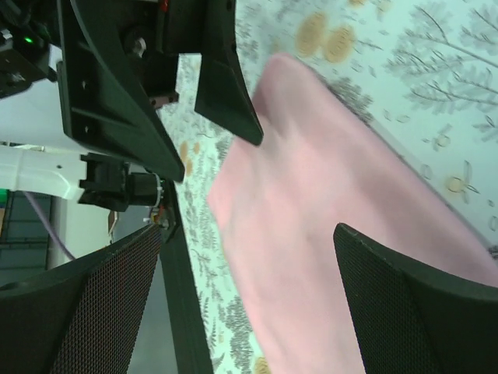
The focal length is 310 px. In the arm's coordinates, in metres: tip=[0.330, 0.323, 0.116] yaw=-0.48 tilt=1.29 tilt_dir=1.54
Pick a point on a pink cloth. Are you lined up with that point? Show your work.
Pink cloth: at (320, 171)
Going straight down, the gripper lands at: (376, 233)
Gap right in the image ≈ -0.035 m
Gap up in the image ≈ 0.048 m
Image right, in the arm's axes = (cos(yaw), sin(yaw)) = (cos(-0.48), sin(-0.48)) = (0.887, -0.462)
Image up, in the arm's axes = (-sin(yaw), cos(yaw)) = (0.462, 0.887)
Move = gap right × image right + gap up × image up = -0.035 × (0.887, -0.462) + 0.048 × (0.462, 0.887) = (-0.009, 0.059) m
New position = tip + move = (0.330, 0.323) + (-0.009, 0.059) = (0.321, 0.382) m
Length of the move = √((-0.009)² + 0.059²) = 0.060 m
Lined up (within 0.02 m)? 0.060 ≥ 0.02, so no
